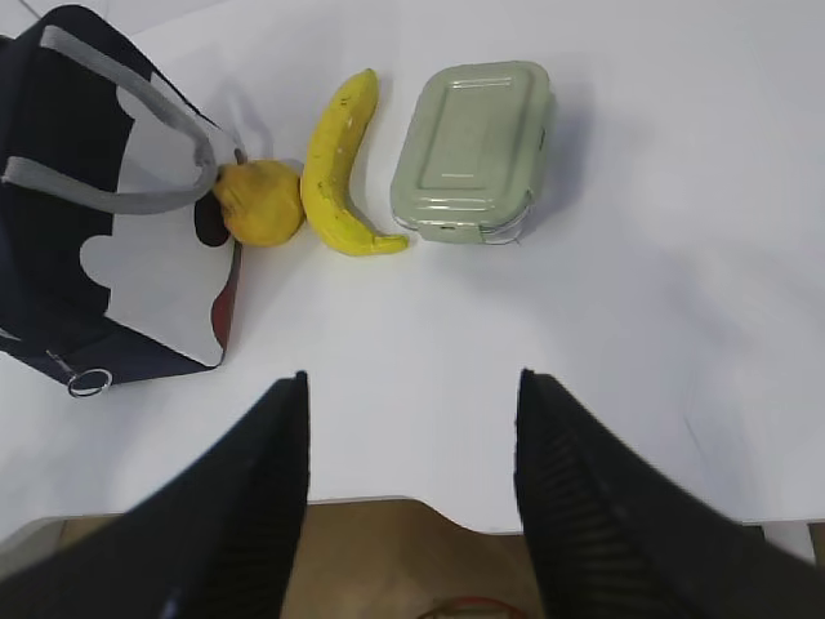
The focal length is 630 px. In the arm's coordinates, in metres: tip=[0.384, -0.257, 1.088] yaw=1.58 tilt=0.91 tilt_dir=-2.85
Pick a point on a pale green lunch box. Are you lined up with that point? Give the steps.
Pale green lunch box: at (468, 179)
Where the gripper would land if lowered straight down: (569, 526)
Error right in the picture ≈ -0.036 m
Error up in the picture ≈ 0.219 m
Picture right, in the arm's axes = (cos(yaw), sin(yaw)) = (cos(1.58), sin(1.58)) = (-0.009, 1.000)
Picture up, in the arm's axes = (-sin(yaw), cos(yaw)) = (-1.000, -0.009)
Move = error right × picture right + error up × picture up = -0.036 × (-0.009, 1.000) + 0.219 × (-1.000, -0.009) = (-0.219, -0.038) m
Goal = tip + move = (0.384, -0.257) + (-0.219, -0.038) = (0.165, -0.295) m
Length of the move = √((-0.219)² + (-0.038)²) = 0.222 m
Lined up (within 0.02 m)? 0.222 ≥ 0.02, so no
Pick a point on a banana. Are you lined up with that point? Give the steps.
Banana: at (342, 125)
Where the gripper would land if lowered straight down: (569, 526)
Error right in the picture ≈ -0.149 m
Error up in the picture ≈ 0.322 m
Picture right, in the arm's axes = (cos(yaw), sin(yaw)) = (cos(1.58), sin(1.58)) = (-0.009, 1.000)
Picture up, in the arm's axes = (-sin(yaw), cos(yaw)) = (-1.000, -0.009)
Move = error right × picture right + error up × picture up = -0.149 × (-0.009, 1.000) + 0.322 × (-1.000, -0.009) = (-0.321, -0.152) m
Goal = tip + move = (0.384, -0.257) + (-0.321, -0.152) = (0.063, -0.409) m
Length of the move = √((-0.321)² + (-0.152)²) = 0.355 m
Lined up (within 0.02 m)? 0.355 ≥ 0.02, so no
